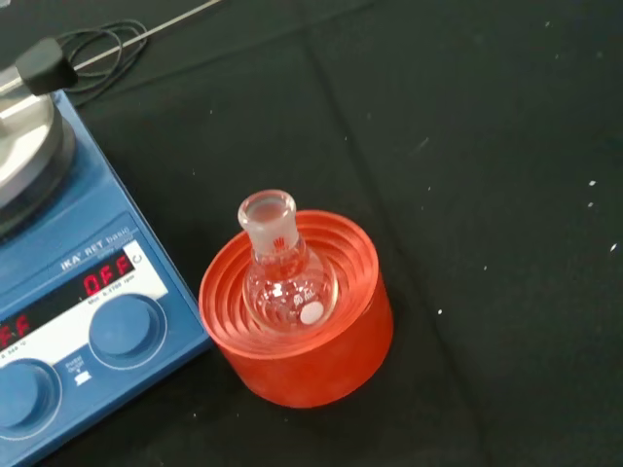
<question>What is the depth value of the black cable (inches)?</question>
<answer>22.4 inches</answer>
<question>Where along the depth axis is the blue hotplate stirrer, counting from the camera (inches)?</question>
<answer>12.8 inches</answer>
